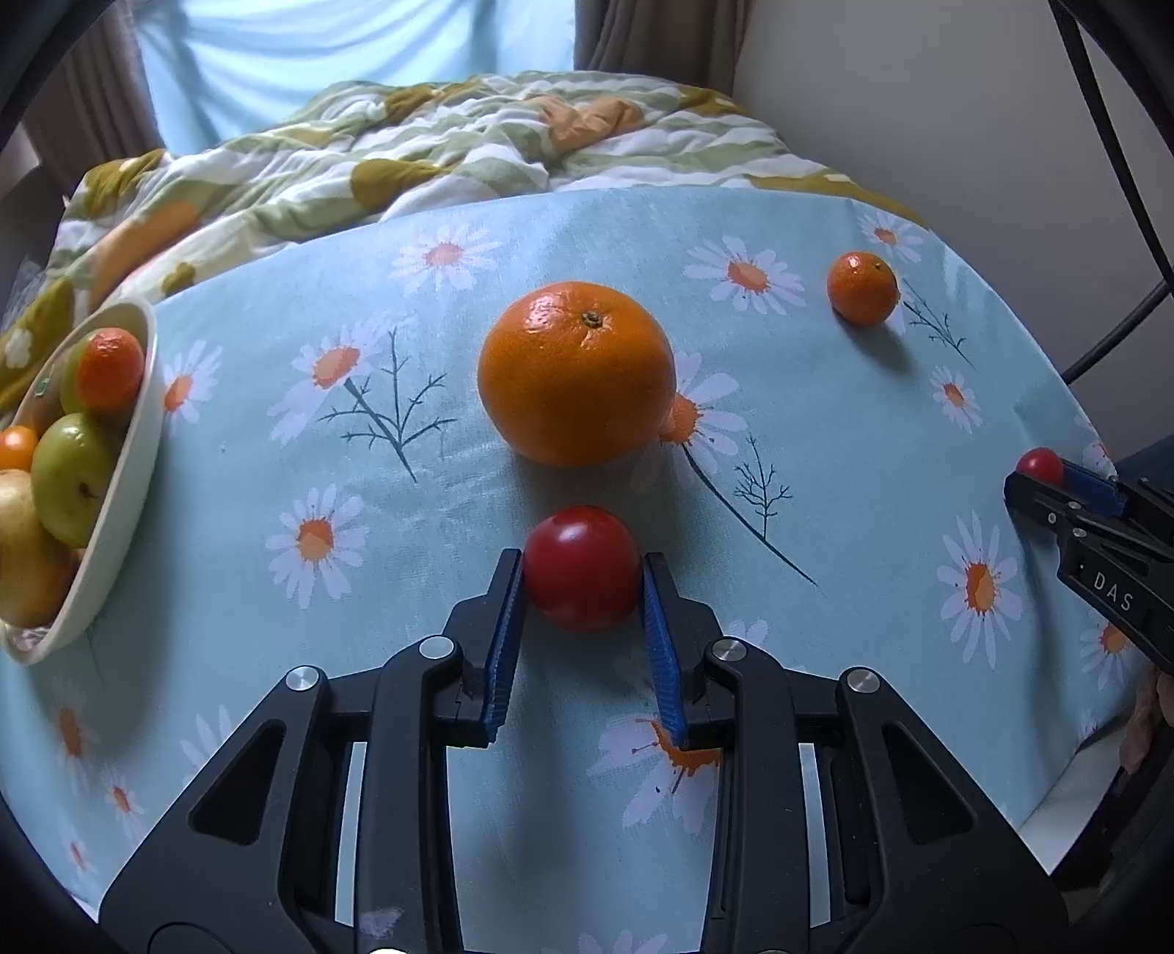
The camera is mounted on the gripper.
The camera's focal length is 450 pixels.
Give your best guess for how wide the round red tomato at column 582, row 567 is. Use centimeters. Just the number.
2.9
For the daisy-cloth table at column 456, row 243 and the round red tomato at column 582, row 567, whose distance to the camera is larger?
daisy-cloth table
